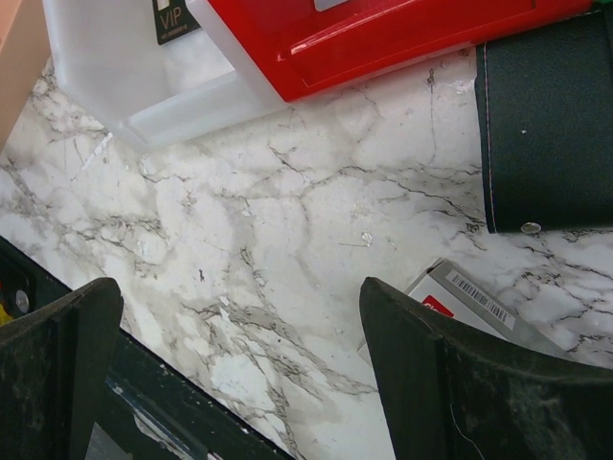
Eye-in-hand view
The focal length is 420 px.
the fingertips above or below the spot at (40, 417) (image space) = above
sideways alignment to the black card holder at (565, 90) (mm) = 117 to the right
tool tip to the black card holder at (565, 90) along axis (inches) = 2.0
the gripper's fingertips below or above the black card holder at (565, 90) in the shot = below
